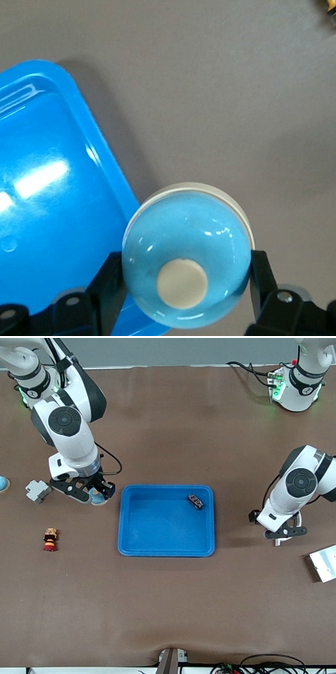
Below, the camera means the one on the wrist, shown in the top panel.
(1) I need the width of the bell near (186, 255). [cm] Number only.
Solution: 5.5
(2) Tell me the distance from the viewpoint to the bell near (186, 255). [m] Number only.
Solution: 0.128
